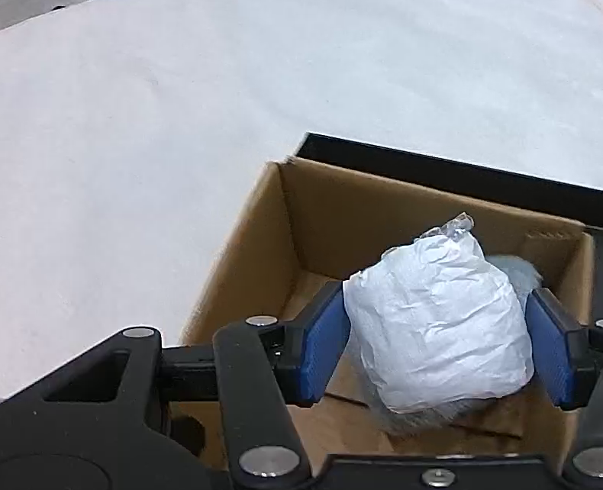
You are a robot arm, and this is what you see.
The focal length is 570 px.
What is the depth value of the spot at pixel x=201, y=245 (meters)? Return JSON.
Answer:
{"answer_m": 0.381}
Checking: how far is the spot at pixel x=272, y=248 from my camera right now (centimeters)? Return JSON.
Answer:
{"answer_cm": 29.0}
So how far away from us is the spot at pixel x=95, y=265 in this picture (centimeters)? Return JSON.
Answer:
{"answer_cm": 38.3}
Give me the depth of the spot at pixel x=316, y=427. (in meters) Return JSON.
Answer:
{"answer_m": 0.291}
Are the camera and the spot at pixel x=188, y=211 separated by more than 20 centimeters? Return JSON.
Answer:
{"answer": true}
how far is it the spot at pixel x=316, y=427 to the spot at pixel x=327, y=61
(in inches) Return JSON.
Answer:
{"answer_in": 12.4}
